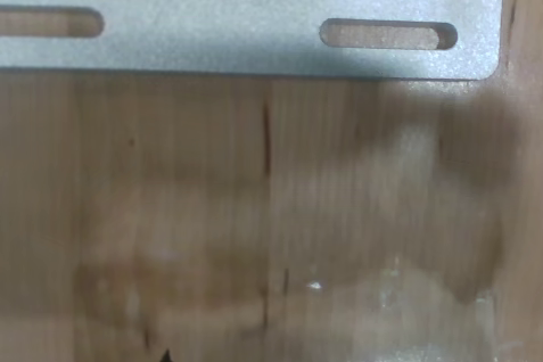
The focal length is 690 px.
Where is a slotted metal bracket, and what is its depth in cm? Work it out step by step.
Pixel: (186, 6)
Edges: (93, 10), (500, 10)
Size in the image = 500 − 93 = 407 px
Real size ≈ 9.0 cm
Depth = focal length × real size ÷ size in the image = 690 × 9.0 ÷ 407 = 15.3 cm
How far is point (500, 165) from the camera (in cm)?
17.5
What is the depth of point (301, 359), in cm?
17.6
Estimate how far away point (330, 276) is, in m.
0.173
